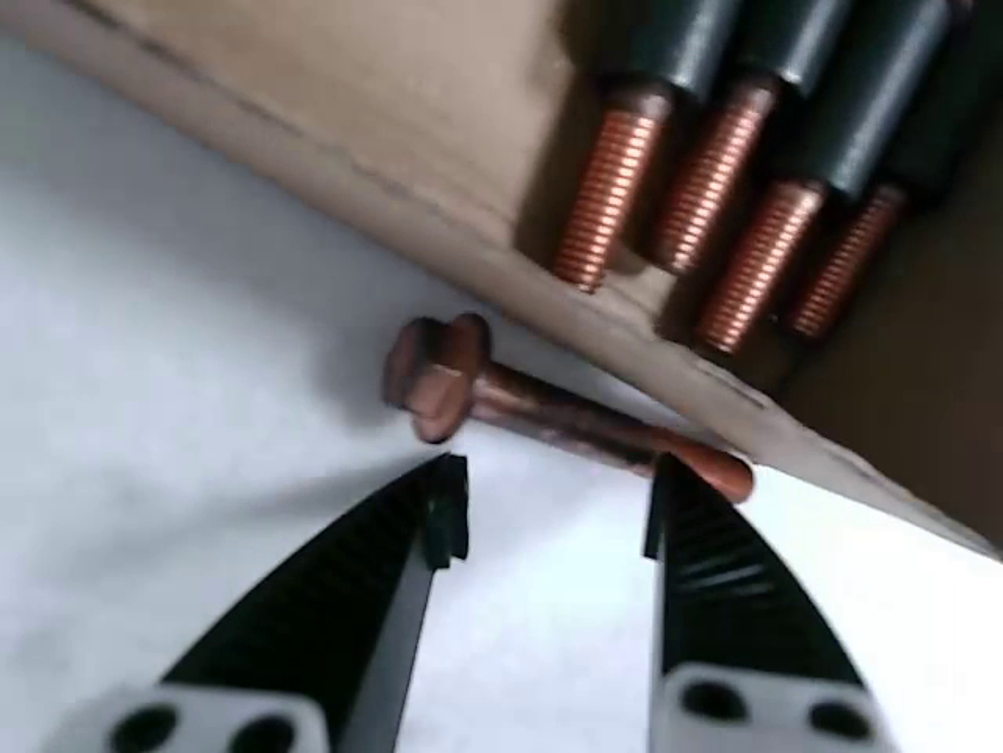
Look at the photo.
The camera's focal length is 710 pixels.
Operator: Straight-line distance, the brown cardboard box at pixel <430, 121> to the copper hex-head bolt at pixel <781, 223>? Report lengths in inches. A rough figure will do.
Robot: 3 inches
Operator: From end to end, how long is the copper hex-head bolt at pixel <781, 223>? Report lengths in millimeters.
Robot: 35 millimeters
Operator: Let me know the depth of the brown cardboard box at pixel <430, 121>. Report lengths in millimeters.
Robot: 117 millimeters
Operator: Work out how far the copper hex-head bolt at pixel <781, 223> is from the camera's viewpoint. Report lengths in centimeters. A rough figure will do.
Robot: 13 centimeters
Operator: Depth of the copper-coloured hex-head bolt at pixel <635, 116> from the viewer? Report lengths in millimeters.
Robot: 121 millimeters
